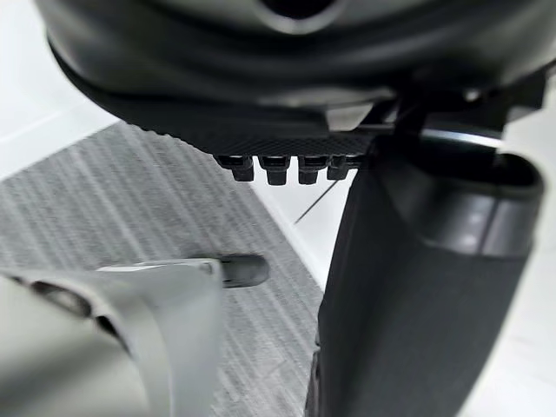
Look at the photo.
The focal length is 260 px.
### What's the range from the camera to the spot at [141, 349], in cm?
Roughly 12.9 cm

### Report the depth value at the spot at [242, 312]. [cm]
Roughly 57.4 cm

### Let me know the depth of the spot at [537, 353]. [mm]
Roughly 164 mm

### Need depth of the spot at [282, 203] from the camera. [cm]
Roughly 47.7 cm

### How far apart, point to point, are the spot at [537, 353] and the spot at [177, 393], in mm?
Roughly 215 mm

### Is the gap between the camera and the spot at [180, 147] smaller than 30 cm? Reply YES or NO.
NO

